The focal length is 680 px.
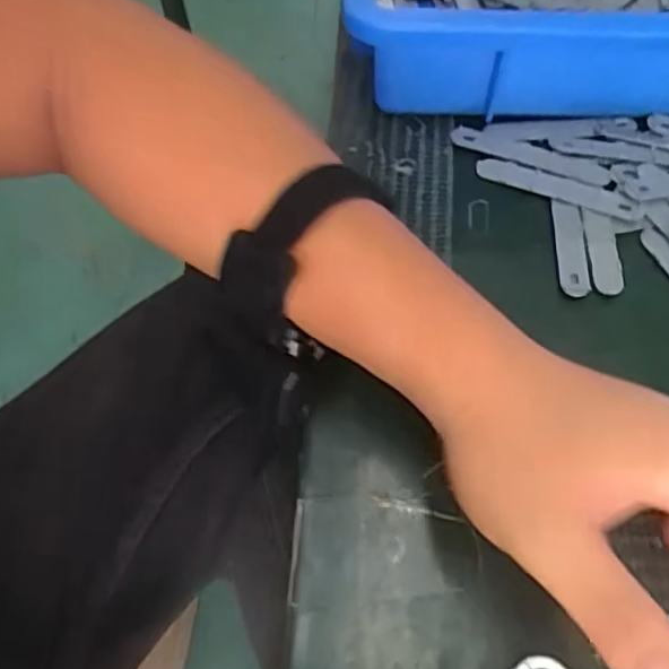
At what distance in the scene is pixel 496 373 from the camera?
259mm

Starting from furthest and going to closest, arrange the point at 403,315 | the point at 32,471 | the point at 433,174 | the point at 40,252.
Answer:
1. the point at 40,252
2. the point at 32,471
3. the point at 433,174
4. the point at 403,315

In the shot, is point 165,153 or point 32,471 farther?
point 32,471

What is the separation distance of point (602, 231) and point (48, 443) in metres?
0.364

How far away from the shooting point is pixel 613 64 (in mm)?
354

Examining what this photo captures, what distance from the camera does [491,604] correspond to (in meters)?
0.286

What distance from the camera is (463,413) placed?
0.832 feet

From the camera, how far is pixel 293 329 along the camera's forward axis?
30.5 centimetres

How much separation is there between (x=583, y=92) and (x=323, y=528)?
11.06 inches

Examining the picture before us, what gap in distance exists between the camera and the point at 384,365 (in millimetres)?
275

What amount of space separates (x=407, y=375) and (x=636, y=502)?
92 mm

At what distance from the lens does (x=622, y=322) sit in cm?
34.5

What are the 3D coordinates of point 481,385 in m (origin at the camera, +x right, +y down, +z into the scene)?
(0.056, 0.019, 0.256)

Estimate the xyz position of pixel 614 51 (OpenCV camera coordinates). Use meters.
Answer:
(0.146, -0.148, 0.342)

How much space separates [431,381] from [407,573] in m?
0.090

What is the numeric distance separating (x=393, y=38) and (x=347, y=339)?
16.7 centimetres

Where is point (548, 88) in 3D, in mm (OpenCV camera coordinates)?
(123, -141, 379)

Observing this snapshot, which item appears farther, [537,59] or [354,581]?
[537,59]

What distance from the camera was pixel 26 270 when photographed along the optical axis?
129.6cm

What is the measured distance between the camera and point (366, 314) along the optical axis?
0.265 metres

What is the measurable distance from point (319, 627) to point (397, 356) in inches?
4.57

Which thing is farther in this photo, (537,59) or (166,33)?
(537,59)

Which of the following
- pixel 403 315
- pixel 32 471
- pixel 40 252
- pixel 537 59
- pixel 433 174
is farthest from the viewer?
pixel 40 252
